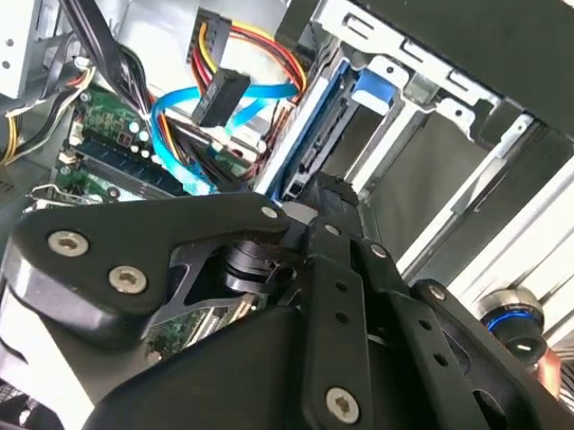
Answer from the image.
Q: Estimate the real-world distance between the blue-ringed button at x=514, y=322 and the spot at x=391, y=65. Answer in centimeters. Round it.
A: About 33 cm apart.
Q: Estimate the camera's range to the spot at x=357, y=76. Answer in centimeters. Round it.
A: That's 18 cm.
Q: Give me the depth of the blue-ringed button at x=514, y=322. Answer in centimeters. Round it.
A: The camera is 40 cm from the blue-ringed button at x=514, y=322.
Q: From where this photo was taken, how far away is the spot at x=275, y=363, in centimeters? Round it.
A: Around 7 cm.
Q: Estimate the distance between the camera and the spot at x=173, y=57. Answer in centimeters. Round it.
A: It's 33 cm away.
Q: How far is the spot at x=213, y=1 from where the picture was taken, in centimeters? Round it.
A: Maybe 31 cm.
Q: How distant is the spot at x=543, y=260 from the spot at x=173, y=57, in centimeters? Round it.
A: Around 39 cm.
